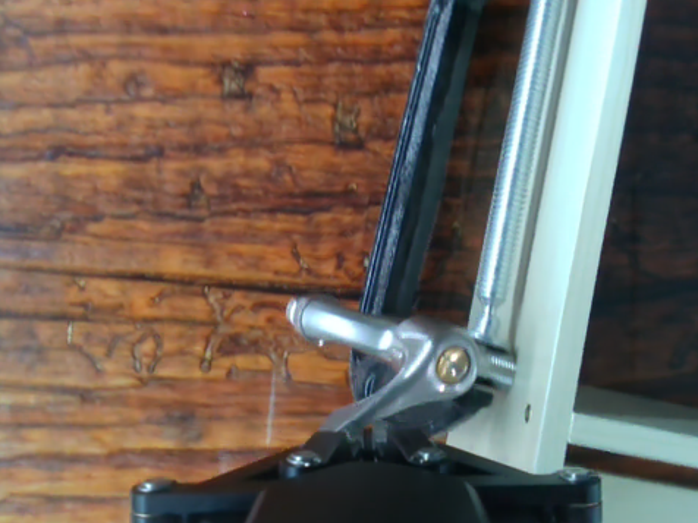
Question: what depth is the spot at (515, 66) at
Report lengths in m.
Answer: 0.436

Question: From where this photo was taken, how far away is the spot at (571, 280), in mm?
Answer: 261

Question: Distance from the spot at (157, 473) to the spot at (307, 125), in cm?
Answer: 24.1

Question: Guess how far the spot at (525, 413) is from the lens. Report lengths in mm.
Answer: 282

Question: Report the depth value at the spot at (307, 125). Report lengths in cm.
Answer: 43.2

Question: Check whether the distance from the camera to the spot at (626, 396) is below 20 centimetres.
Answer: Nope.

